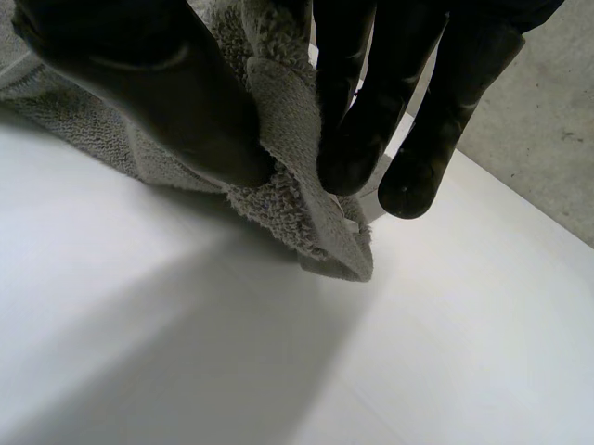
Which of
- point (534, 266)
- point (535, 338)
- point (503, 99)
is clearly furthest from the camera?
point (503, 99)

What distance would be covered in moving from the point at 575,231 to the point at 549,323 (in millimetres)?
327

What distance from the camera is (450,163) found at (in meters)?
0.54

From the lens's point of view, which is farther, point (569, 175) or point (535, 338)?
point (569, 175)

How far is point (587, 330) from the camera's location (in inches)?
13.47

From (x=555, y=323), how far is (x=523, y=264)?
0.08 m

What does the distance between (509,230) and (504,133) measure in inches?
7.93

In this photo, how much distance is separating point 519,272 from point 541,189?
0.890 ft

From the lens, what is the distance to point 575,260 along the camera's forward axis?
18.93 inches

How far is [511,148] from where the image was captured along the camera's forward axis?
572 millimetres

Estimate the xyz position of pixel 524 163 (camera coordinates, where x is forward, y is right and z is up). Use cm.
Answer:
(56.9, 36.2, 8.8)

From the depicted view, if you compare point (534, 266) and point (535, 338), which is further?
point (534, 266)

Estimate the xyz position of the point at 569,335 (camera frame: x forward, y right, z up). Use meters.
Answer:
(0.319, 0.243, -0.102)

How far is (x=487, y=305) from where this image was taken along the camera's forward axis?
11.51 inches

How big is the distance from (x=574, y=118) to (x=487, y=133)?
112 mm

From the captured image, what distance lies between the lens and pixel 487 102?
56.9 centimetres

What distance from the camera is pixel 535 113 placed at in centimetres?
54.0

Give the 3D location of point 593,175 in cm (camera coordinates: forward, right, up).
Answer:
(52.9, 43.8, 6.4)

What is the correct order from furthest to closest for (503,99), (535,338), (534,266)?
(503,99)
(534,266)
(535,338)

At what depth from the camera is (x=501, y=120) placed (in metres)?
0.57

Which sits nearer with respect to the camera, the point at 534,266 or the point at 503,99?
the point at 534,266

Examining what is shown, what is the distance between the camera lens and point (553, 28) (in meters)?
0.50

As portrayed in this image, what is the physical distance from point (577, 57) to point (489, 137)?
0.15 metres
